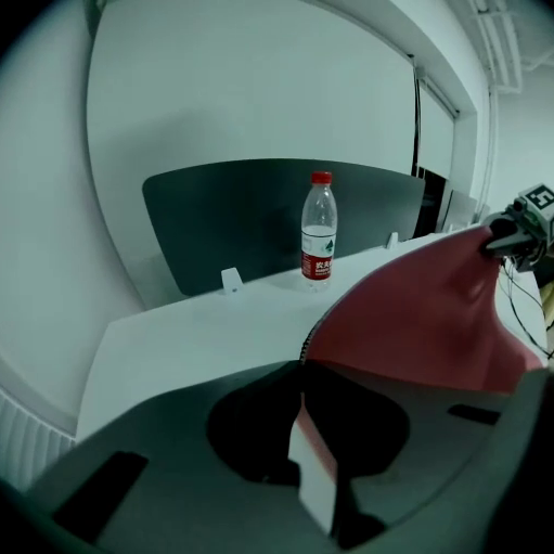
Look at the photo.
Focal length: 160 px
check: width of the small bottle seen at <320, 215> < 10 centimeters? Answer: Yes.
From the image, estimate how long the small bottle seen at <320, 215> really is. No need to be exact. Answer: 22 centimeters.
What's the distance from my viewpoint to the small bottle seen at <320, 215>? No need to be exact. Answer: 26 centimeters.
